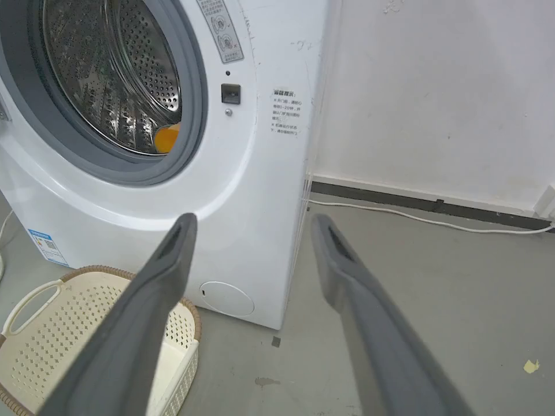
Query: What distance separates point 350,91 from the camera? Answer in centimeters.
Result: About 76.9 cm
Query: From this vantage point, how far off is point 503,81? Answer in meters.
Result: About 0.694 m
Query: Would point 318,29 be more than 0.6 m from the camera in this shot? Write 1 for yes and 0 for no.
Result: 0
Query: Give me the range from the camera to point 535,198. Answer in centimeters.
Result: About 84.8 cm
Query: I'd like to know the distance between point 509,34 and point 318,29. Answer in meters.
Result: About 0.643 m
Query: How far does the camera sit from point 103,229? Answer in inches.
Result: About 19.7 in
